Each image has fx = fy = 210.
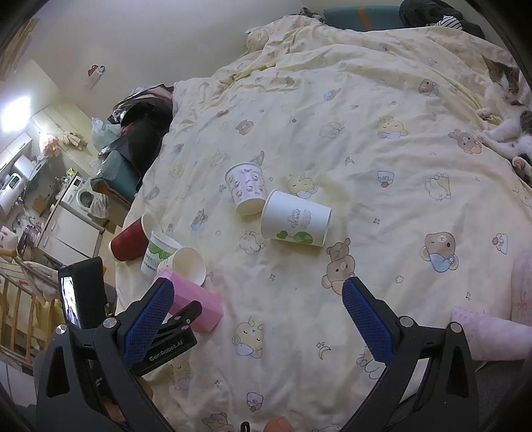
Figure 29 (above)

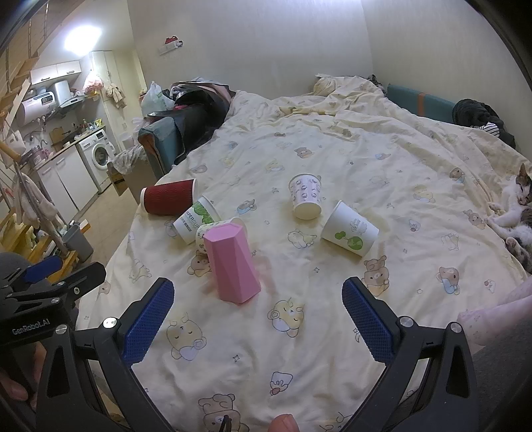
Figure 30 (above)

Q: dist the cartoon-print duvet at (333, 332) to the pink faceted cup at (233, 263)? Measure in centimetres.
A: About 15.2cm.
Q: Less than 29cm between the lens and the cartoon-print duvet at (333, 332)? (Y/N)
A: Y.
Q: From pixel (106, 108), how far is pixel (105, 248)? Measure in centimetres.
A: ~227.7cm
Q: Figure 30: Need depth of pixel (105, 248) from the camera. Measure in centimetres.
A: 126.6cm.
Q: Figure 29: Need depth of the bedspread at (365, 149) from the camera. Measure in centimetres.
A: It's 29.3cm away.
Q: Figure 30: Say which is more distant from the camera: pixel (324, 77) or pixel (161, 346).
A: Pixel (324, 77) is deeper.
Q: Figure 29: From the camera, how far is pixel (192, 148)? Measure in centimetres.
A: I'd say 61.3cm.
